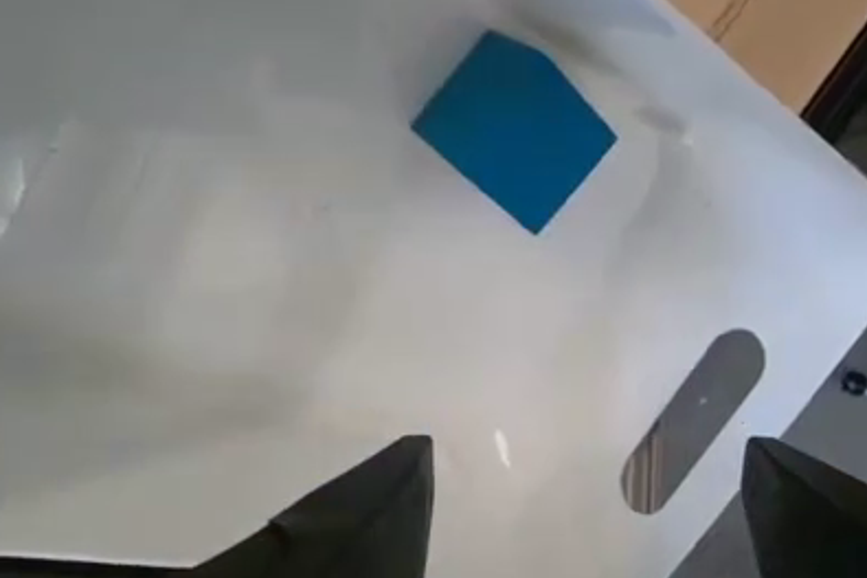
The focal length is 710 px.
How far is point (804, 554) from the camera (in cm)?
8.9
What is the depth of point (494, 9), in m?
0.167
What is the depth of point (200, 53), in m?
0.146
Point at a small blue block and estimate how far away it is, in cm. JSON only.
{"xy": [510, 121], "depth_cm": 16.8}
